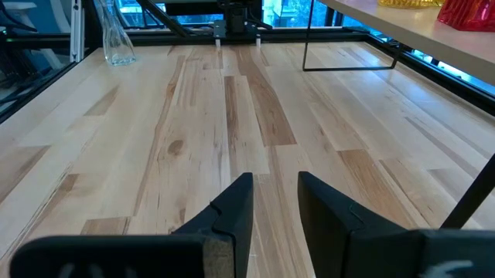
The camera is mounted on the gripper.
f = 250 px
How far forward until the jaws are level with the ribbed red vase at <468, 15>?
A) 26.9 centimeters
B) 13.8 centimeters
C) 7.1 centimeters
B) 13.8 centimeters
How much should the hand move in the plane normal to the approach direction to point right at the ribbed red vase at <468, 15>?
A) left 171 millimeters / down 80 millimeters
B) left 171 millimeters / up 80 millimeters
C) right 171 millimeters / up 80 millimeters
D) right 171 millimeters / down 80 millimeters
C) right 171 millimeters / up 80 millimeters
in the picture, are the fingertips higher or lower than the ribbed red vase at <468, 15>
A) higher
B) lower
B) lower
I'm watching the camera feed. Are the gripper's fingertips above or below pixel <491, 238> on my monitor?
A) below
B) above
B) above
